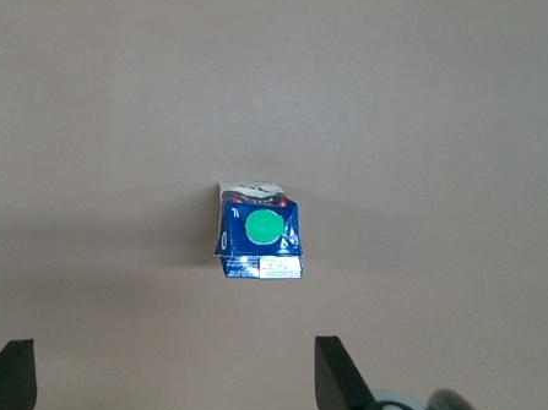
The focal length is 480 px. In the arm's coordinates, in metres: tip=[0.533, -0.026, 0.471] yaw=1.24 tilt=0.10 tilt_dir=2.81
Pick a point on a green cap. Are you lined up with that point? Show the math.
Green cap: pixel (265, 225)
Where the gripper would land: (195, 210)
Offset right in the image: about 0.067 m
Offset up in the image: about 0.004 m
Image right, in the arm's axes = (cos(yaw), sin(yaw)) = (cos(1.24), sin(1.24)) = (0.325, 0.946)
Image up, in the arm's axes = (-sin(yaw), cos(yaw)) = (-0.946, 0.325)
Move = offset right * image right + offset up * image up = 0.067 * (0.325, 0.946) + 0.004 * (-0.946, 0.325) = (0.018, 0.065) m
Goal = tip + move = (0.533, -0.026) + (0.018, 0.065) = (0.551, 0.039) m
Length of the move = sqrt(0.018^2 + 0.065^2) = 0.067 m
Lined up (within 0.02 m)? 0.067 >= 0.02, so no
